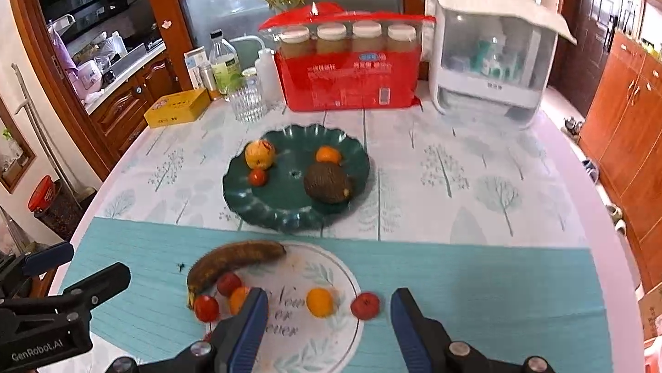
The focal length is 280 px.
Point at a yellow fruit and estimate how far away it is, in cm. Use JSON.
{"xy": [319, 301], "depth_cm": 30.8}
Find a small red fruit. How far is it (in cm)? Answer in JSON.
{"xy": [364, 307], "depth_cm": 29.9}
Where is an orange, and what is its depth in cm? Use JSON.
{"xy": [326, 154], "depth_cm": 44.1}
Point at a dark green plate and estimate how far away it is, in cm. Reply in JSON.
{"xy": [280, 206], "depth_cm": 42.6}
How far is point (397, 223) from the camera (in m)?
0.394
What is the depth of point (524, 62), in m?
0.389
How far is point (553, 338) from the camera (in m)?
0.258
